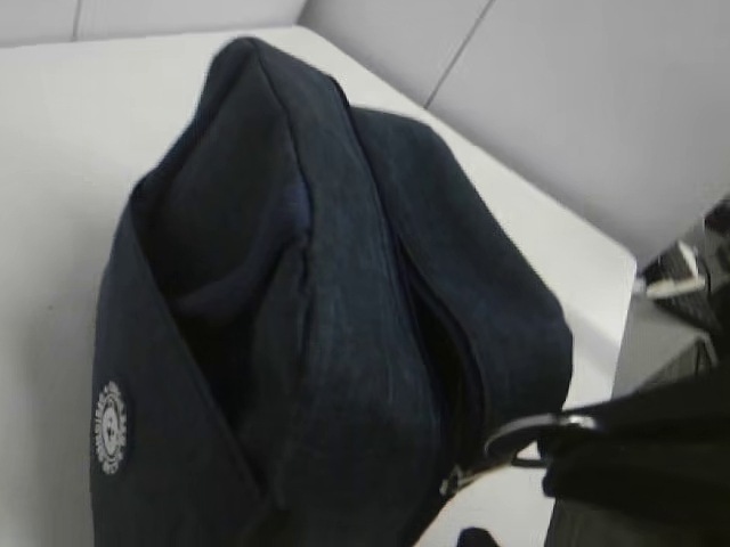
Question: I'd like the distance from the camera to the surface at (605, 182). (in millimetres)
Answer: Around 725 mm.

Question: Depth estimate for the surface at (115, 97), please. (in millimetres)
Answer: It's about 502 mm away.

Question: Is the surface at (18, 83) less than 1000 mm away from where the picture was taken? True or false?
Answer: true

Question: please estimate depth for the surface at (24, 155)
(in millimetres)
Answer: I'd say 415 mm.

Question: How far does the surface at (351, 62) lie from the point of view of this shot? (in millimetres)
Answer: I'd say 806 mm.

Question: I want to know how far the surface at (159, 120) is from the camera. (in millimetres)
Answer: The camera is 501 mm from the surface at (159, 120).

